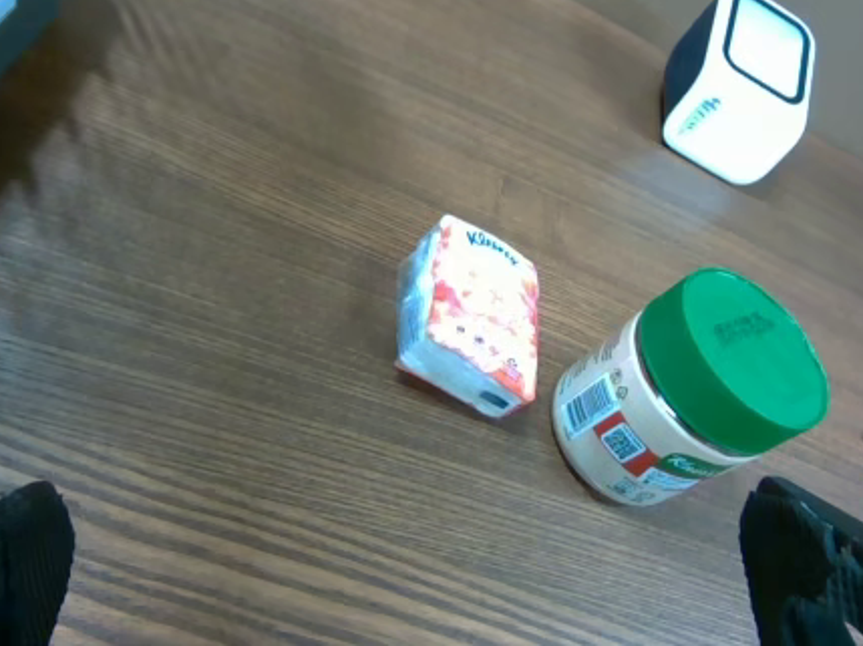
the white barcode scanner measured width - 110 mm
the white barcode scanner camera depth - 452 mm
